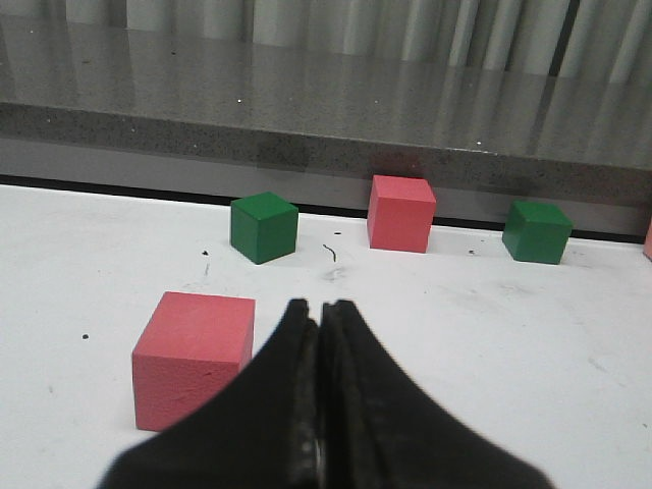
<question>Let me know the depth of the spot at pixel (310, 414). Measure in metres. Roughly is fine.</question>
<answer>0.07 metres.</answer>
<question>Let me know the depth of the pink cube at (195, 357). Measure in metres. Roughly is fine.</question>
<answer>0.27 metres.</answer>
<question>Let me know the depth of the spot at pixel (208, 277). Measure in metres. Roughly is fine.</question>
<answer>0.45 metres.</answer>
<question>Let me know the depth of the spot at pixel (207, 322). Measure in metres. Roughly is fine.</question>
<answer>0.30 metres.</answer>
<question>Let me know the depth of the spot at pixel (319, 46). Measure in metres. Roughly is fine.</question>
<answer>1.16 metres.</answer>
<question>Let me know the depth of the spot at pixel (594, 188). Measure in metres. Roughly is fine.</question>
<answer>0.57 metres.</answer>
